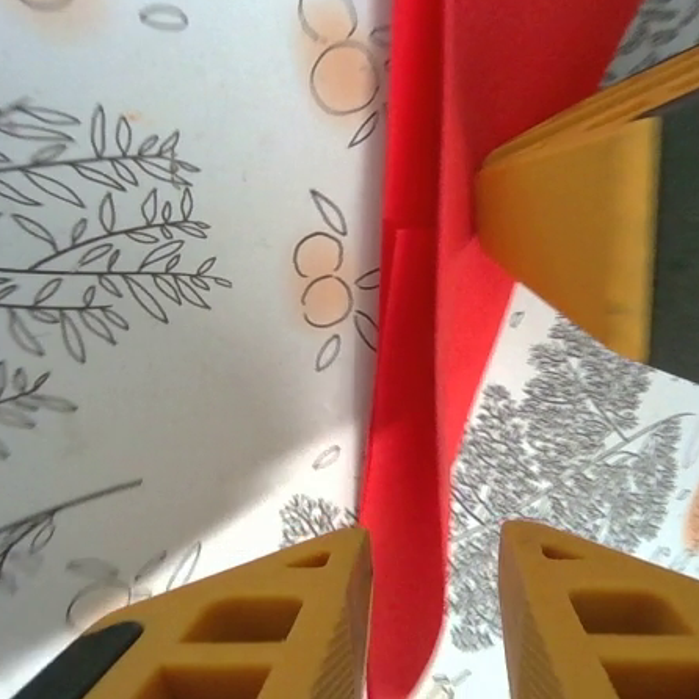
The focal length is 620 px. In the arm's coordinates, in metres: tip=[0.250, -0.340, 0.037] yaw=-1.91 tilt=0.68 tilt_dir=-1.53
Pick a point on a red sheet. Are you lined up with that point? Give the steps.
Red sheet: at (503, 33)
Where the gripper would land if it went straight down: (345, 488)
Error right in the picture ≈ 0.035 m
Error up in the picture ≈ 0.082 m
Picture right, in the arm's axes = (cos(yaw), sin(yaw)) = (cos(-1.91), sin(-1.91)) = (-0.333, -0.943)
Picture up, in the arm's axes = (-sin(yaw), cos(yaw)) = (0.943, -0.333)
Move = error right × picture right + error up × picture up = 0.035 × (-0.333, -0.943) + 0.082 × (0.943, -0.333) = (0.066, -0.060) m
New position = tip + move = (0.250, -0.340) + (0.066, -0.060) = (0.316, -0.400) m
Length of the move = √(0.066² + (-0.060)²) = 0.089 m
Lined up (within 0.02 m)? 0.089 ≥ 0.02, so no
